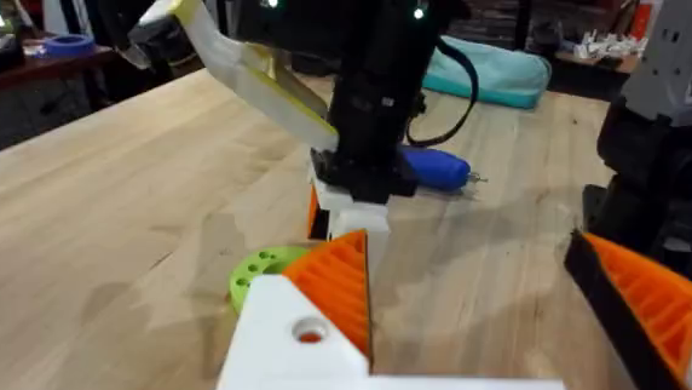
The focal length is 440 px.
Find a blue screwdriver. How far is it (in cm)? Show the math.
Position in the image: (443, 170)
Endpoints: (438, 190), (447, 153)
Size in the image = sqrt((447 - 438)^2 + (190 - 153)^2) = 38 px
Real size ≈ 4.5 cm
Depth = focal length * real size / size in the image = 440 * 4.5 / 38 = 52.1 cm
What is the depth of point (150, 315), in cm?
35.5
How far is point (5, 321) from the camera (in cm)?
34.0
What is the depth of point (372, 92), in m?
0.271
